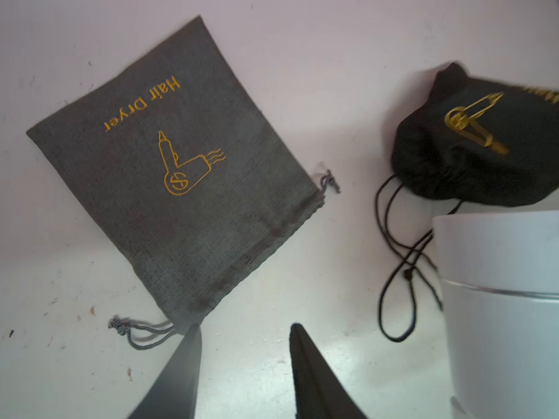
wrist-cam fingertip alignment to the bulging black pouch at column 482, row 145 (centimetres; positive means right and up): [25.3, 2.9]
wrist-cam fingertip alignment to the flat grey pouch at column 177, row 174 (centimetres; use signs: + is right and up): [-7.2, 0.4]
